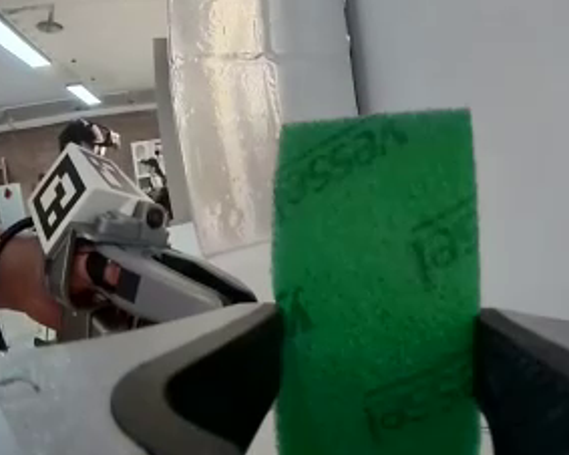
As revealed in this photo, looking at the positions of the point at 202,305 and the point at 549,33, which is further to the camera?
the point at 549,33

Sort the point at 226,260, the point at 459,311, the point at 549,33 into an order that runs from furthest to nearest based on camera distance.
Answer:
the point at 226,260
the point at 549,33
the point at 459,311

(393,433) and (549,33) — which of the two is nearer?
(393,433)

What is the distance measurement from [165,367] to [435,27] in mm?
556

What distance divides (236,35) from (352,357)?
58.8 cm

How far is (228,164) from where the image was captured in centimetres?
56.3

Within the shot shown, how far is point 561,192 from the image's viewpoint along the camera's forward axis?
285 millimetres

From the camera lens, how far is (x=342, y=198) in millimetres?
89

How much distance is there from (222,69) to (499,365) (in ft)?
1.928

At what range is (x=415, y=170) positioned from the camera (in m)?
0.081

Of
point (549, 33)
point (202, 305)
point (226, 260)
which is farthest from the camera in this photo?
point (226, 260)

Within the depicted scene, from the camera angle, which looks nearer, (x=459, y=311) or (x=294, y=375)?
(x=459, y=311)

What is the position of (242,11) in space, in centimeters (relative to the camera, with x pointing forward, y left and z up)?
(50.3, 10.5, 40.3)

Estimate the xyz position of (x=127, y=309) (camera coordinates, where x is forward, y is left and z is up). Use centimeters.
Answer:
(20.2, 10.3, -5.5)

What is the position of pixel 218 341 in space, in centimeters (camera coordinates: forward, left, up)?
(7.5, 1.6, -2.7)

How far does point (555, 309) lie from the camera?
330 mm

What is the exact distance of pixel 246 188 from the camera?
0.580 metres

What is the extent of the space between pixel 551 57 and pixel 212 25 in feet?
1.866

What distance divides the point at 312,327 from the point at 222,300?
113mm

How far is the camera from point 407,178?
0.083 meters

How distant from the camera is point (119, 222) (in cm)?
23.3

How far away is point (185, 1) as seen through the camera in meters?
0.475

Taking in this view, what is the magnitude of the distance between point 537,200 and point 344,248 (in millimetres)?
399
